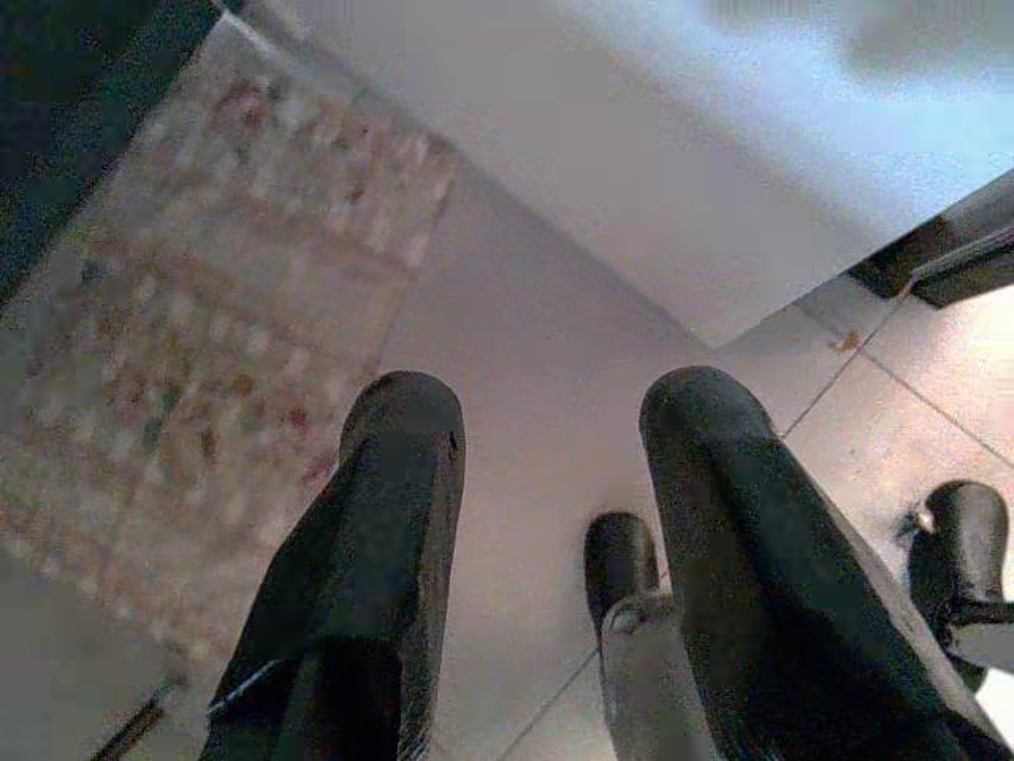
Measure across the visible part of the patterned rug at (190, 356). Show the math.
Actual span ≈ 61.7 cm
Edge pixels: (58, 576), (348, 95)
Span in the image = √((348 − 58)² + (576 − 95)²) = 562 px
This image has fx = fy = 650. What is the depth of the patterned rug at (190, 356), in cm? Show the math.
Distance = focal length × actual span / span in the image = 650 × 61.7 / 562 = 71.4 cm
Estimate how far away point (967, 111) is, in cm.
15.3
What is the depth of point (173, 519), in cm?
69.4
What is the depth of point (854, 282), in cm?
60.0
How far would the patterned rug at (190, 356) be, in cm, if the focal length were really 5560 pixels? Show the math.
Distance = focal length × actual span / span in the image = 5560 × 61.7 / 562 = 610.4 cm
